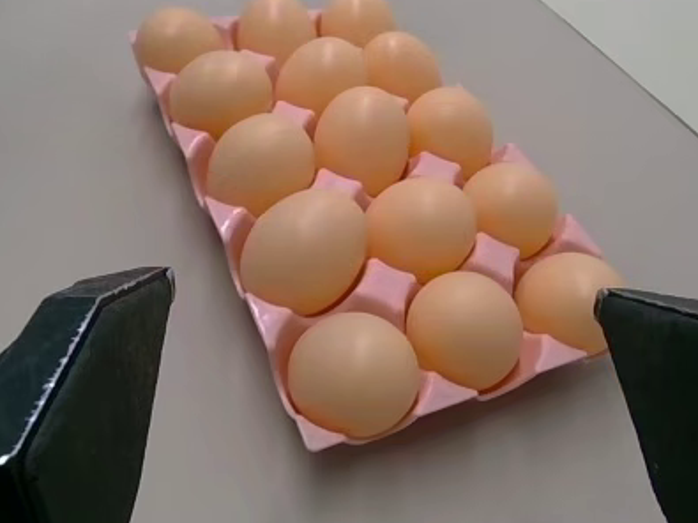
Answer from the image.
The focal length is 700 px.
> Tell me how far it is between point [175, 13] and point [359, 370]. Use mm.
208
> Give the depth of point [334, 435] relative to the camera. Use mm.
207
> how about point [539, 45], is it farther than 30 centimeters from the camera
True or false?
true
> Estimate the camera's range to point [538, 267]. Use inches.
10.0
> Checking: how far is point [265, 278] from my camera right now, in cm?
23.2
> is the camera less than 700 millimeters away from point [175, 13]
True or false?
true
